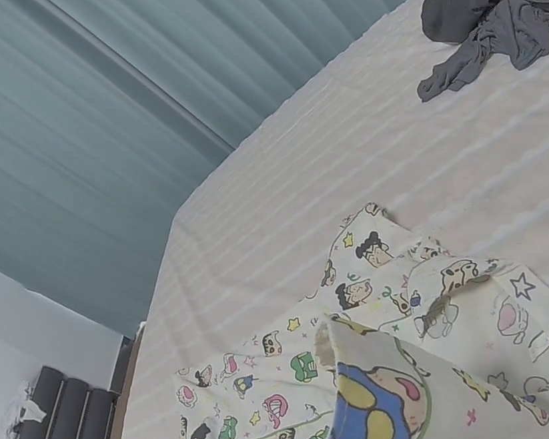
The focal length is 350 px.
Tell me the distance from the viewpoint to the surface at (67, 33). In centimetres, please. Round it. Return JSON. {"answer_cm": 139}
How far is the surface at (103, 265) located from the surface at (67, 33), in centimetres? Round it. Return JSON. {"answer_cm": 139}
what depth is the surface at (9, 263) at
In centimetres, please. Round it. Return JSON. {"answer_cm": 205}
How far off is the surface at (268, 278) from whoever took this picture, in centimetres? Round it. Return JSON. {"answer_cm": 64}
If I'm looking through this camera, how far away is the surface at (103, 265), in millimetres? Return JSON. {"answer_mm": 2168}
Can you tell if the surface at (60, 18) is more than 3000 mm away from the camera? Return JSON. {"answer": false}
